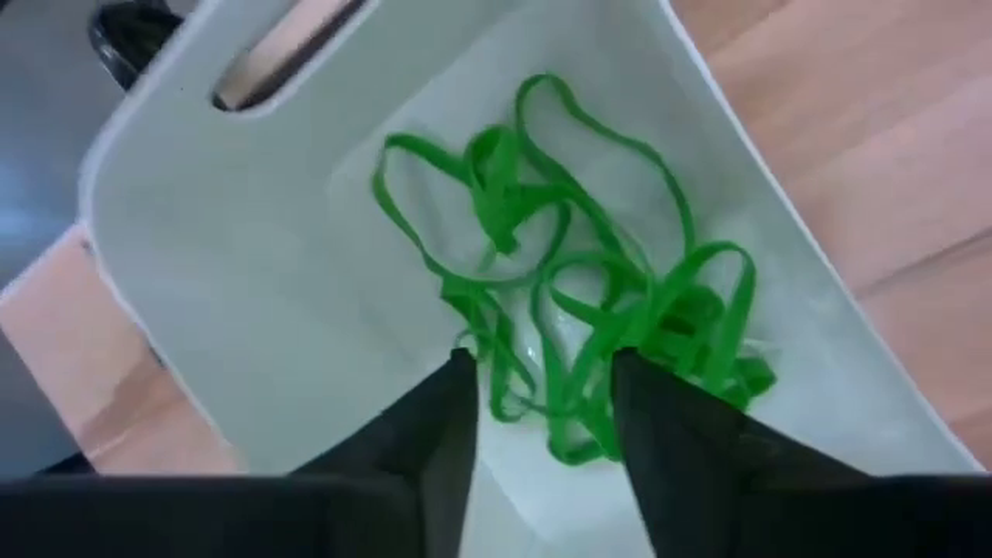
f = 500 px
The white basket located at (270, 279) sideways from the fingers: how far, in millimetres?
Roughly 82 millimetres to the left.
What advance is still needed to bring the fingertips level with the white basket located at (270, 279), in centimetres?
5.1 centimetres.
